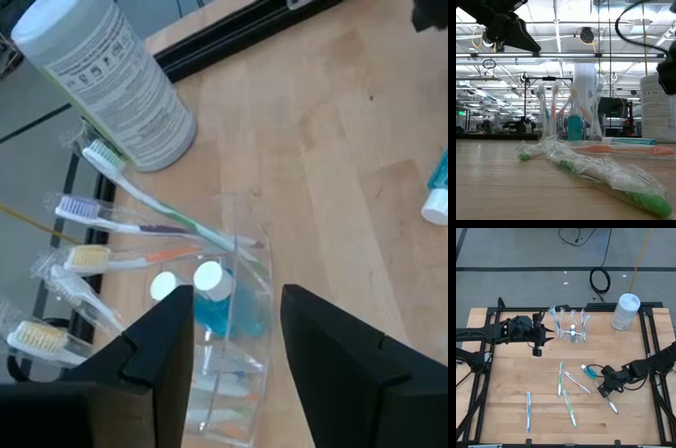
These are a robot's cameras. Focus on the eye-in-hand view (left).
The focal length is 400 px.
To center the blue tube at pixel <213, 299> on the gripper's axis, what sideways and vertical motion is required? 0.0 cm to the left, then 8.9 cm down
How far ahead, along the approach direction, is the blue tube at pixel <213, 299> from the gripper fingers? 15.3 cm
